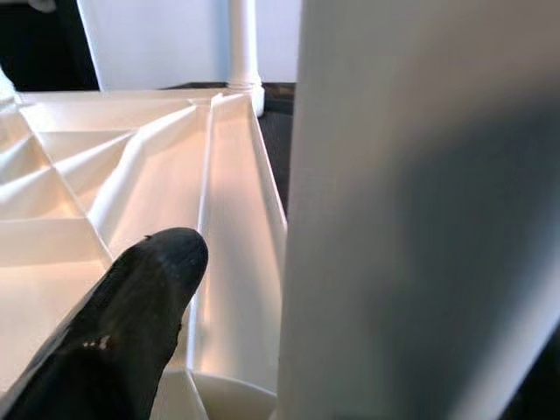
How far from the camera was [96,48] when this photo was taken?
57.6 cm

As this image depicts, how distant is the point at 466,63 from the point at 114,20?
0.632 m

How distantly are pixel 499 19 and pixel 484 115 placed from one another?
0.061ft

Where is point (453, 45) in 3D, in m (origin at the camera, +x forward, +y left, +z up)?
(0.078, -0.039, 0.036)

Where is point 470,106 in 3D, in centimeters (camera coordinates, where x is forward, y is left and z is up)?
(7.6, -4.1, 2.1)

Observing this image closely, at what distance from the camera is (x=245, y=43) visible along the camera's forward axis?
43.1 centimetres

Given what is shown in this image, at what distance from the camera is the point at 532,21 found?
2.61 inches

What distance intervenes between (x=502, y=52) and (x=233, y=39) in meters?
0.417

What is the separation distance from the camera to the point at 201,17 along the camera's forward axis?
22.66 inches

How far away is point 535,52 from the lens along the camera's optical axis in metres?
0.067

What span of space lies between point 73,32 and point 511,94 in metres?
0.665

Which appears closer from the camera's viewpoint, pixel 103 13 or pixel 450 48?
pixel 450 48

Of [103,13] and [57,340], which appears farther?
[103,13]

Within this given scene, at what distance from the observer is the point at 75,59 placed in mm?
577

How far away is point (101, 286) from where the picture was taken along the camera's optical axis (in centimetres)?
6.8

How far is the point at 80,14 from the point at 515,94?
2.166 ft

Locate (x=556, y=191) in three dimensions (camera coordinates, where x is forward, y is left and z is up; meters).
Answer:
(0.069, -0.054, 0.003)

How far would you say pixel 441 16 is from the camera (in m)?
0.080

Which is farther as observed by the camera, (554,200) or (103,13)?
(103,13)

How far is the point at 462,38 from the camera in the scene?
76mm

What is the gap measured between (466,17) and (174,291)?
3.38 inches
